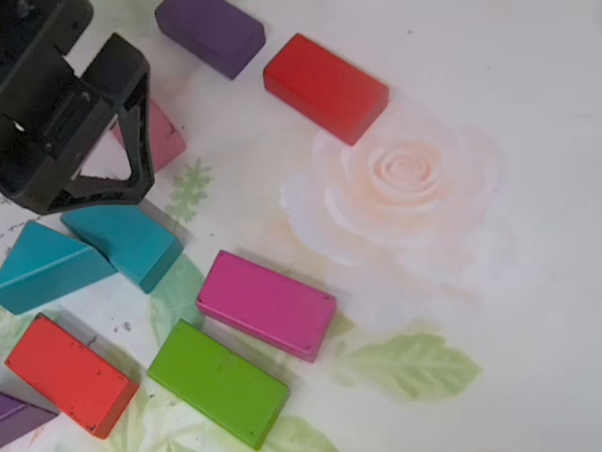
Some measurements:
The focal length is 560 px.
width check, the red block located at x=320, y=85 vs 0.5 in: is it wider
yes
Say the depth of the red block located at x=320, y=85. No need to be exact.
The camera is 0.29 m from the red block located at x=320, y=85.
